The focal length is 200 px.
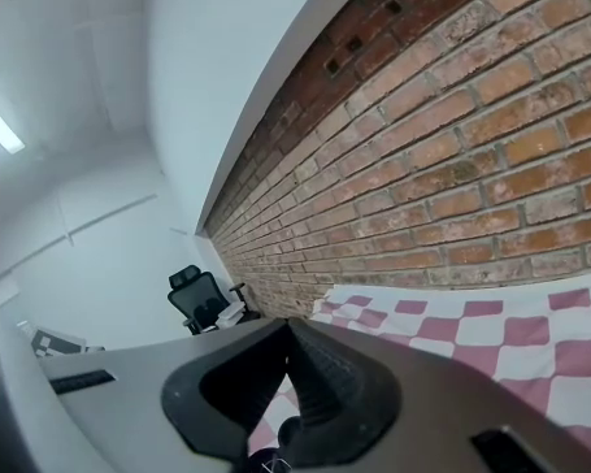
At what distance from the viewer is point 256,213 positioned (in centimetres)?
101.8

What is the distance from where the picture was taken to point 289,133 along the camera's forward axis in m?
0.590

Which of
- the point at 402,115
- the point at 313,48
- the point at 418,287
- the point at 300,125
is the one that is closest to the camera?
the point at 402,115

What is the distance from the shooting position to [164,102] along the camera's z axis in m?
1.035

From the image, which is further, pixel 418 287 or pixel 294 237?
pixel 294 237

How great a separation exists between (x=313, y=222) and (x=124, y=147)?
110.82 inches

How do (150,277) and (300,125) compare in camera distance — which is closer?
(300,125)

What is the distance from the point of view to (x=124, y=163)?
75.27 inches

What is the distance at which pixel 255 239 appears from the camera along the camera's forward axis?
119.2 centimetres

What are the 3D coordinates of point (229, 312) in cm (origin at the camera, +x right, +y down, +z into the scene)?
(-61.9, 71.9, 174.3)

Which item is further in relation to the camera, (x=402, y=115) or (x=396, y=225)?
(x=396, y=225)

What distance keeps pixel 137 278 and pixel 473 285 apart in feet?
8.971

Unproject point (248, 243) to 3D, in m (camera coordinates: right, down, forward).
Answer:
(-0.318, 0.050, 1.315)

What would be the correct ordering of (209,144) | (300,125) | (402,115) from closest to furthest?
(402,115) < (300,125) < (209,144)

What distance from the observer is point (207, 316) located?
1764mm

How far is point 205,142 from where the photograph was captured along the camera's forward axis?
30.21 inches

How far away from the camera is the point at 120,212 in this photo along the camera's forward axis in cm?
186.4

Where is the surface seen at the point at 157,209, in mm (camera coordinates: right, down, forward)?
(-1681, -308, 2096)

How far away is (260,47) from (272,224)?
28.18 inches

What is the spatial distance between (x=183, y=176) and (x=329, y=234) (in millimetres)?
1277

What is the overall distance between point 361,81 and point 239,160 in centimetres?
68.6

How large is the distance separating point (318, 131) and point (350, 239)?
1.118ft

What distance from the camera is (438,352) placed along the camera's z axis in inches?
11.57
